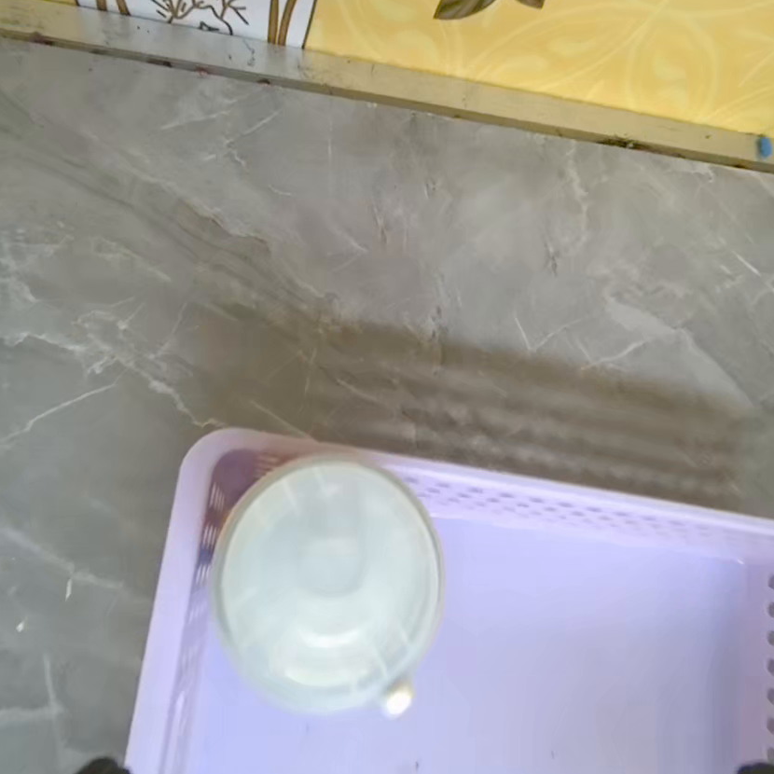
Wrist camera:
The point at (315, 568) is 14 centimeters above the counter.
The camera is 32 centimeters above the counter.
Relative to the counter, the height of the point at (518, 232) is 0 centimeters.
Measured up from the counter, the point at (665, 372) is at 0 centimeters.
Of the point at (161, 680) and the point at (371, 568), the point at (371, 568) is higher.
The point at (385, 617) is 15 centimeters above the counter.
